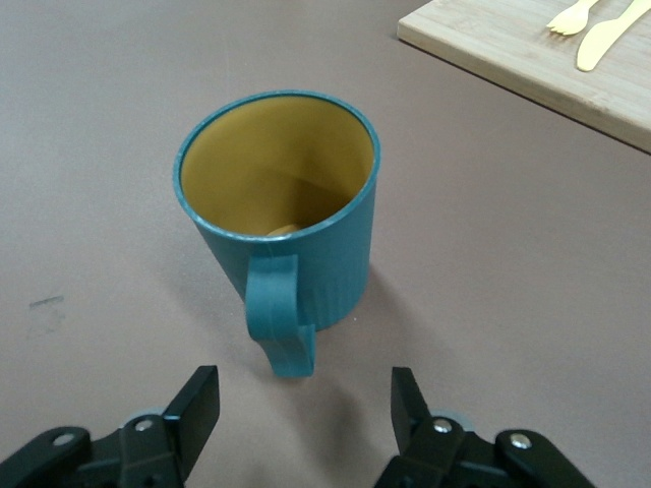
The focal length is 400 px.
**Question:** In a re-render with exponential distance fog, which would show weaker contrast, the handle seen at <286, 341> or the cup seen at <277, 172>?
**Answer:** The cup

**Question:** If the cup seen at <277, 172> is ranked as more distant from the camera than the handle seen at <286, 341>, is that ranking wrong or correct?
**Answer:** Correct

